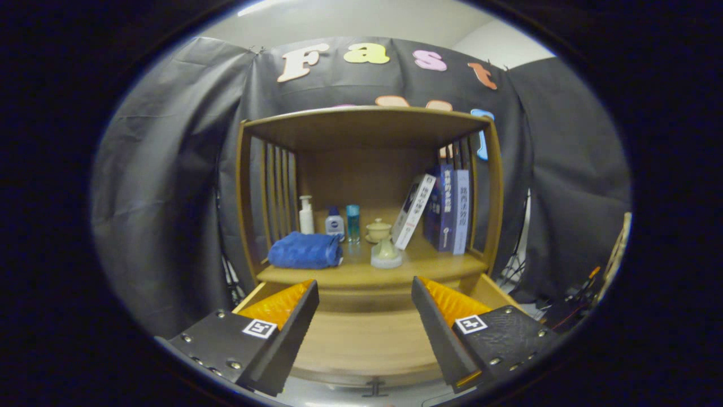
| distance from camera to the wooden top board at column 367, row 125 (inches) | 15.2 |
